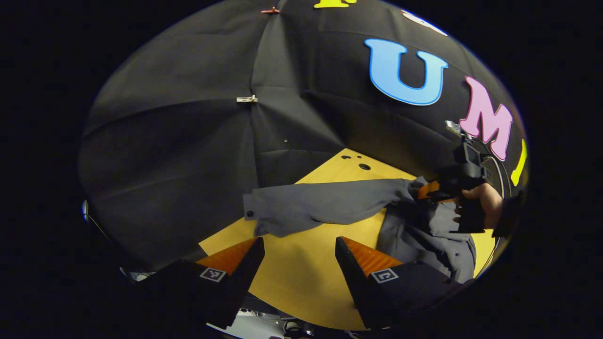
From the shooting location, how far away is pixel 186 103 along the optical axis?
36.2cm

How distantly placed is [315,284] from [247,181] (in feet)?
2.046

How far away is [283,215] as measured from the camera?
0.299 meters

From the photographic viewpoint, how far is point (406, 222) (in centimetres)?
31.5

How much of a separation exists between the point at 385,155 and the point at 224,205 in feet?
2.716

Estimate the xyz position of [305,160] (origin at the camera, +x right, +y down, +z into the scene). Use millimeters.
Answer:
(23, -73, 797)

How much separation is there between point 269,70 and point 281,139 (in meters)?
0.382

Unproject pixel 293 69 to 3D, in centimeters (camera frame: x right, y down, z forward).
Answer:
(-3.4, -53.2, 53.9)

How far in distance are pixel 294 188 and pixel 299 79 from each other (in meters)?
0.562

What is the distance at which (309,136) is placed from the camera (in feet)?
2.359

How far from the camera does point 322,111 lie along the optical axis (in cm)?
65.5

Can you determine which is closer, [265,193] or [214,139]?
[265,193]

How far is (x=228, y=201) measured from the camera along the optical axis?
0.674m

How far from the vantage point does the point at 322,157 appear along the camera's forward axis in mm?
794

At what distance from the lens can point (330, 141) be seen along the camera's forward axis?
28.97 inches

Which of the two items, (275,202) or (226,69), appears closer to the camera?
(275,202)

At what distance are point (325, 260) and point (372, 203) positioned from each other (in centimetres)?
22.3

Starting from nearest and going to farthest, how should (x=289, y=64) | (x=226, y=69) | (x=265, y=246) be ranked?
(x=265, y=246) → (x=226, y=69) → (x=289, y=64)

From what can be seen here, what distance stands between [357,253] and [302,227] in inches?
7.74

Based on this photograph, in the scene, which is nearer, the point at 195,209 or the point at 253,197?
the point at 253,197

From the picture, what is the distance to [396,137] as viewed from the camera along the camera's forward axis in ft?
1.741

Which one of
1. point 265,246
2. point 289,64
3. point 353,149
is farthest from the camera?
point 353,149

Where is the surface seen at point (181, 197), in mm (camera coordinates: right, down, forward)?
(-529, 128, 504)
